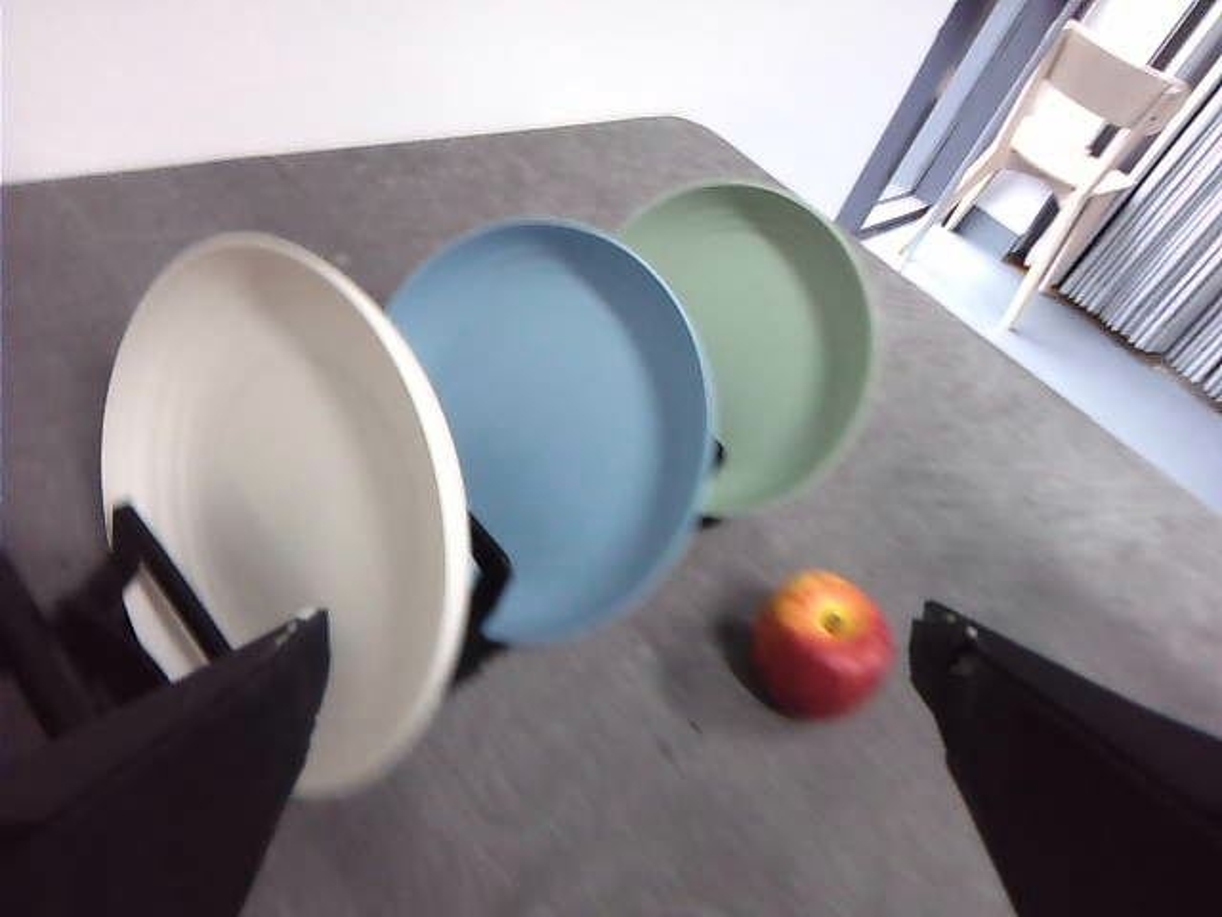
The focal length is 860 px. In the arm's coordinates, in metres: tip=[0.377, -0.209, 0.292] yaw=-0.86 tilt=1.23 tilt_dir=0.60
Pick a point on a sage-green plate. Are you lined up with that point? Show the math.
Sage-green plate: at (766, 277)
Going straight down, the gripper lands: below the picture
Error right in the picture ≈ 0.132 m
Error up in the picture ≈ 0.398 m
Picture right, in the arm's axes = (cos(yaw), sin(yaw)) = (cos(-0.86), sin(-0.86)) = (0.652, -0.758)
Picture up, in the arm's axes = (-sin(yaw), cos(yaw)) = (0.758, 0.652)
Move = error right × picture right + error up × picture up = 0.132 × (0.652, -0.758) + 0.398 × (0.758, 0.652) = (0.388, 0.159) m
Goal = tip + move = (0.377, -0.209) + (0.388, 0.159) = (0.765, -0.050) m
Length of the move = √(0.388² + 0.159²) = 0.419 m
Lined up (within 0.02 m)? 0.419 ≥ 0.02, so no
